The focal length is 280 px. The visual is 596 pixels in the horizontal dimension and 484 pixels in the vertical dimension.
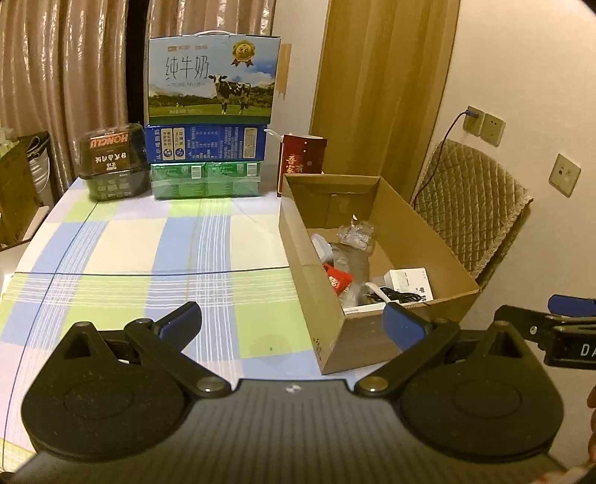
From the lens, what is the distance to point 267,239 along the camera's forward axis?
56.6cm

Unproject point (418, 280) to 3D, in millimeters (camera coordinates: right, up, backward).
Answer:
(205, -70, -420)

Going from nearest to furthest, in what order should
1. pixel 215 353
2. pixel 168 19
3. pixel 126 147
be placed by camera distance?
pixel 215 353 → pixel 126 147 → pixel 168 19

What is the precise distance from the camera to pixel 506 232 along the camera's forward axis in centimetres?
61.1

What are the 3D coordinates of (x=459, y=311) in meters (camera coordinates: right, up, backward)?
(0.231, -0.103, -0.327)

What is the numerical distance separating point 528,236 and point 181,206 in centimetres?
95.8

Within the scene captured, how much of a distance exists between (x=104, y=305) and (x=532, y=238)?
103.5cm

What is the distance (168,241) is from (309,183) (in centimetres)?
30.5

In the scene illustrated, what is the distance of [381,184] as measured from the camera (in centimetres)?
56.2

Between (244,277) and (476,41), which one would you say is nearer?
(244,277)

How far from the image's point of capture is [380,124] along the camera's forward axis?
87.1 cm

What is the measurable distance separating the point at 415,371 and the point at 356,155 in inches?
37.00

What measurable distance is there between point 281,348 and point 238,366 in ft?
0.218

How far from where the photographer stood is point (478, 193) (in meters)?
0.716

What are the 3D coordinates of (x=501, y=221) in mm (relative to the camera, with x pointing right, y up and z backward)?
(593, 45, -626)

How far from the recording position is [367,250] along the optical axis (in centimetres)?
55.7

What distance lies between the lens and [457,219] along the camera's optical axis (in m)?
0.800

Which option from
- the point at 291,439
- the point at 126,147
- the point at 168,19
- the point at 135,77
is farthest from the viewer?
the point at 135,77

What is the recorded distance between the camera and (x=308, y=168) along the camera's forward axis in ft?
2.129

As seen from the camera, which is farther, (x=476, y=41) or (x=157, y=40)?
(x=476, y=41)

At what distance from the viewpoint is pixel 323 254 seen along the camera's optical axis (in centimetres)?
45.7

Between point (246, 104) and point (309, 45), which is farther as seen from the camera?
point (309, 45)

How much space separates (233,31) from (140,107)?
0.681 meters
